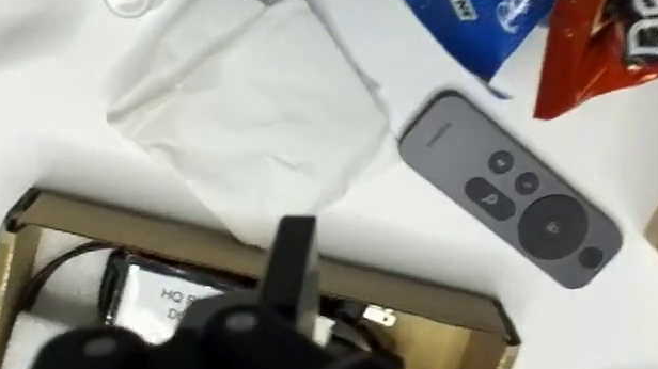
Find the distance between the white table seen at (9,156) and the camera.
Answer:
Approximately 15.7 in
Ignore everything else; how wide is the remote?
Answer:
Approximately 1.8 in
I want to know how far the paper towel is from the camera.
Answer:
Approximately 15.7 in
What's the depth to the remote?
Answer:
Approximately 16.6 in
